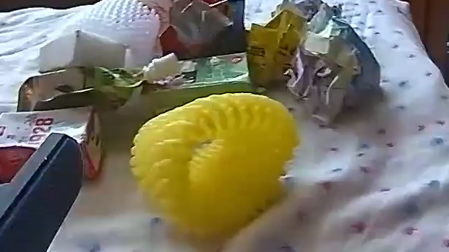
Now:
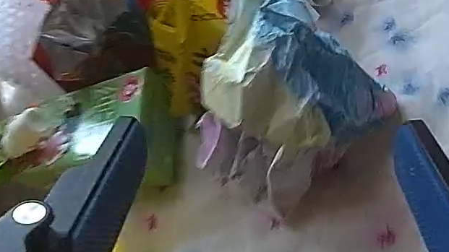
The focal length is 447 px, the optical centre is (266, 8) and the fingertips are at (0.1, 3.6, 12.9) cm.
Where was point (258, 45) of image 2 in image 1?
[333, 28]
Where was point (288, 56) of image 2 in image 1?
[345, 36]
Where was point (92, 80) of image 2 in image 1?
[202, 55]
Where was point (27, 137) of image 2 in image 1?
[167, 70]
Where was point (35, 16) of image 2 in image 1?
[151, 19]
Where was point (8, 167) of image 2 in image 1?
[141, 87]
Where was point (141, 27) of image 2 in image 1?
[240, 35]
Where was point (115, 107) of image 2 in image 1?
[226, 67]
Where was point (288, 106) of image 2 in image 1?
[347, 51]
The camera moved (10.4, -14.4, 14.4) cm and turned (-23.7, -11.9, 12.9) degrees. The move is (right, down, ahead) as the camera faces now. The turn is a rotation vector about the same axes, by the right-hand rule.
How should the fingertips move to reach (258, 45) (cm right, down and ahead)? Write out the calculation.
Same point in image 1: (333, 28)
Lens distortion: small
Without the rotation = (333, 28) rotated by (23.7, 11.9, -12.9) degrees = (423, -199)
Parallax in y = -199 − 45 = -244 px
Pixels from centre = -199 − 8 = -207 px
Depth = (focal length × move down − pixels from centre × move ahead) ÷ parallax = (447 × (-14.4) − (-207) × 14.4) ÷ (-244) = (-6436.8 − (-2980.8)) ÷ (-244) = -3456 ÷ (-244) = 14.2 cm
Right of the camera = (x − centre x) × depth ÷ focal length = (258 − 266) × 14.2 ÷ 447 = -0.3 cm
Down from the camera = (y − centre y) × depth ÷ focal length = (45 − 8) × 14.2 ÷ 447 = 1.2 cm
From the fingertips = (right, down, depth) − fingertips = (-0.3, 1.2, 14.2) − (0.1, 3.6, 12.9) = (-0.4, -2.4, 1.3) cm
Between the fingers? no
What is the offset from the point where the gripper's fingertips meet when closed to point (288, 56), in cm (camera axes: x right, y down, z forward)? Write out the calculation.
Same point in image 1: (345, 36)
Lens distortion: small
Without the rotation = (345, 36) rotated by (23.7, 11.9, -12.9) degrees = (439, -193)
Parallax in y = -193 − 56 = -249 px
Pixels from centre = -193 − 8 = -201 px
Depth = (focal length × move down − pixels from centre × move ahead) ÷ parallax = (447 × (-14.4) − (-201) × 14.4) ÷ (-249) = (-6436.8 − (-2894.4)) ÷ (-249) = -3542.4 ÷ (-249) = 14.2 cm
Right of the camera = (x − centre x) × depth ÷ focal length = (288 − 266) × 14.2 ÷ 447 = 0.7 cm
Down from the camera = (y − centre y) × depth ÷ focal length = (56 − 8) × 14.2 ÷ 447 = 1.5 cm
From the fingertips = (right, down, depth) − fingertips = (0.7, 1.5, 14.2) − (0.1, 3.6, 12.9) = (0.6, -2.1, 1.3) cm
Between the fingers? no
